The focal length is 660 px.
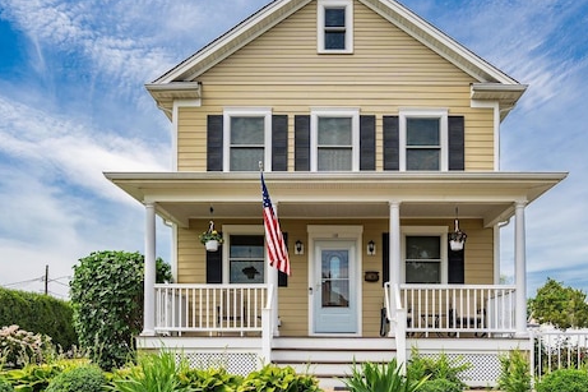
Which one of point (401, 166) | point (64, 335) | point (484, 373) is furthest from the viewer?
point (64, 335)

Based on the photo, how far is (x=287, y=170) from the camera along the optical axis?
13.1 m

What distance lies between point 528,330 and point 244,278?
555 centimetres

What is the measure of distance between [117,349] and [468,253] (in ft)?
22.8

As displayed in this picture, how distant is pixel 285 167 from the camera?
13.0 m

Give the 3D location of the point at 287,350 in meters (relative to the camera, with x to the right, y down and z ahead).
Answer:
(-0.10, 2.52, 10.83)

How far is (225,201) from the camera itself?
11400 millimetres

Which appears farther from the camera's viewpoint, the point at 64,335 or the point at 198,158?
the point at 64,335

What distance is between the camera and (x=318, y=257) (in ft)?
43.4

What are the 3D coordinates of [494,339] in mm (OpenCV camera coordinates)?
(3301, 2356, 10721)

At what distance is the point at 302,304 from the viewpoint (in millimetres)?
13121

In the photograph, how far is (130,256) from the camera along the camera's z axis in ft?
41.1

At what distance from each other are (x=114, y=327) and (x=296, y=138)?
4.92m

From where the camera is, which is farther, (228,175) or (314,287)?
(314,287)

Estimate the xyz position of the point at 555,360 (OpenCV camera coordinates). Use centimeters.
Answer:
(457, 288, 1132)

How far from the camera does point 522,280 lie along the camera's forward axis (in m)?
10.7

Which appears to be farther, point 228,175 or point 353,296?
point 353,296

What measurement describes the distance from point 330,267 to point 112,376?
697cm

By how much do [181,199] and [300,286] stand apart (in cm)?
320

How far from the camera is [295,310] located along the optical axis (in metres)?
13.1

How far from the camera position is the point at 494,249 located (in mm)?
13135

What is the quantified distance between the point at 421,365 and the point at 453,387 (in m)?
1.38

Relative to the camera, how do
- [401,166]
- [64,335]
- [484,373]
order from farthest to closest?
[64,335]
[401,166]
[484,373]
